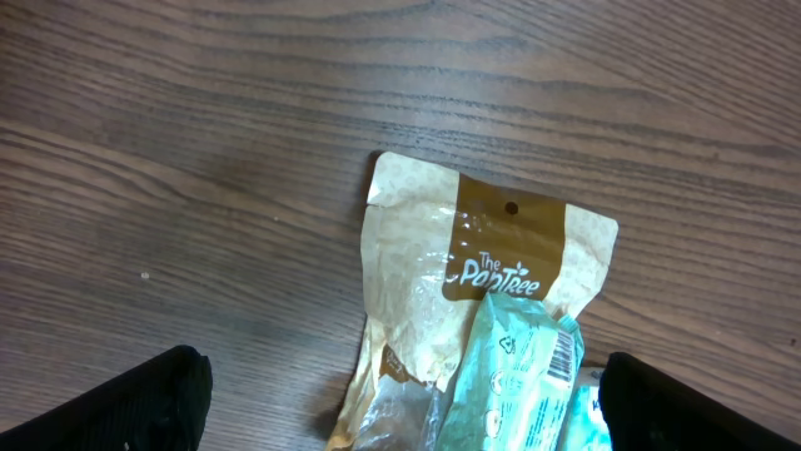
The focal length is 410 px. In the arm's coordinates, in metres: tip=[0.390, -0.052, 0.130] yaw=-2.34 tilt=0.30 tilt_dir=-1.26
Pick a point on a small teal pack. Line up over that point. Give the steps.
Small teal pack: pixel (521, 362)
Going straight down, the gripper lands at: (368, 254)
Offset right in the picture ≈ 0.073 m
Offset up in the picture ≈ -0.051 m
Picture right, in the arm's axes = (cos(yaw), sin(yaw)) = (cos(-2.34), sin(-2.34)) = (-0.696, -0.718)
Picture up, in the arm's axes = (-sin(yaw), cos(yaw)) = (0.718, -0.696)
Move = offset right × picture right + offset up × picture up = 0.073 × (-0.696, -0.718) + (-0.051) × (0.718, -0.696) = (-0.087, -0.017) m
Goal = tip + move = (0.390, -0.052) + (-0.087, -0.017) = (0.303, -0.069) m
Distance to move = √((-0.087)² + (-0.017)²) = 0.089 m
Lined up before moving (within 0.02 m)? 0.089 ≥ 0.02, so no
